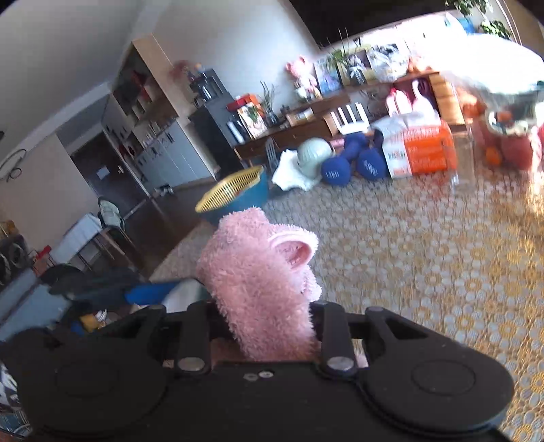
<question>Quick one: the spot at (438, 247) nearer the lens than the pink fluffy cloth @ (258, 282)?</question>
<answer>no</answer>
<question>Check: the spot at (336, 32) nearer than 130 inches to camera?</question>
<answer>yes</answer>
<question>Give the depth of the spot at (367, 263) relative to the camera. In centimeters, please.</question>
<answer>30.6 centimeters</answer>
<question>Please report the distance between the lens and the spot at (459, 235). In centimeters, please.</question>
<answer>24.9 centimeters</answer>
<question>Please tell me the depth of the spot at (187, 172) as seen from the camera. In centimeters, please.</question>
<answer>351.9 centimeters</answer>
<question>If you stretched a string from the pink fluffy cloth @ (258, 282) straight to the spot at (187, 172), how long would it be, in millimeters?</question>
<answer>3723 millimeters</answer>
